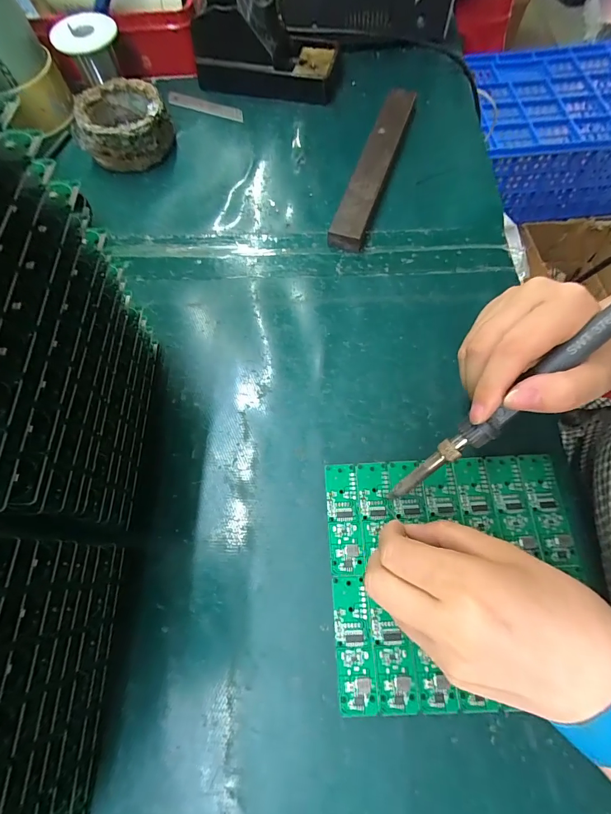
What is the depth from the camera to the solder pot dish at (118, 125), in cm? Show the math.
Edge pixels: (73, 125), (173, 125)
Physical size across the view ≈ 10.2 cm
Size in pixels = 173 - 73 = 100 px
Focal length ≈ 370 px
Depth = focal length · physical size / size in pixels = 370 · 10.2 / 100 = 37.7 cm
